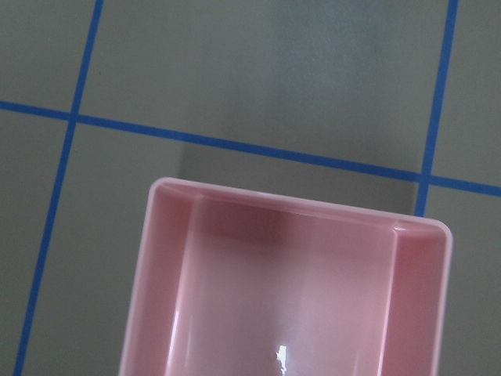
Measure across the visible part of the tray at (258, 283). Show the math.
Actual size ≈ 24.8 cm
Edges: (135, 275), (442, 314)
Size in the image = sqrt((442 - 135)^2 + (314 - 275)^2) = 309 px
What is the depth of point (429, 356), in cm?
28.3
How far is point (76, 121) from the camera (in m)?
0.43
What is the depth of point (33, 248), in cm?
42.5
